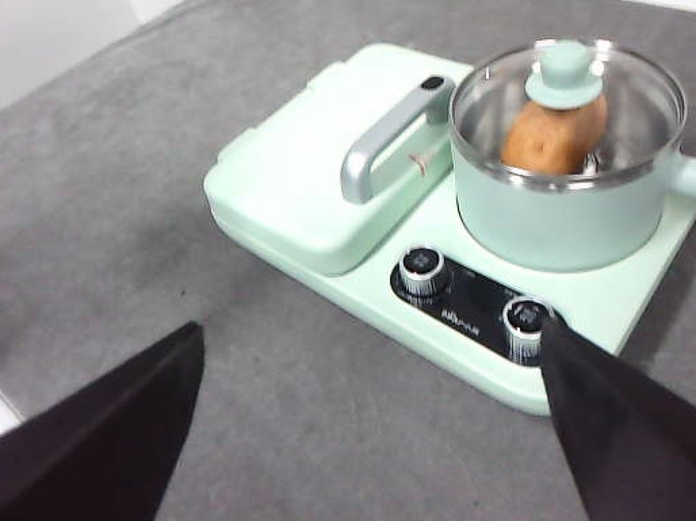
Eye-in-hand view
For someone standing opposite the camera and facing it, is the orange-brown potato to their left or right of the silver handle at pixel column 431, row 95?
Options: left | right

left

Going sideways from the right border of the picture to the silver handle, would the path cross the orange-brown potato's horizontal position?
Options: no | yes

yes

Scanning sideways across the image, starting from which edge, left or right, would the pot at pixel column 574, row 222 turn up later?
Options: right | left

left

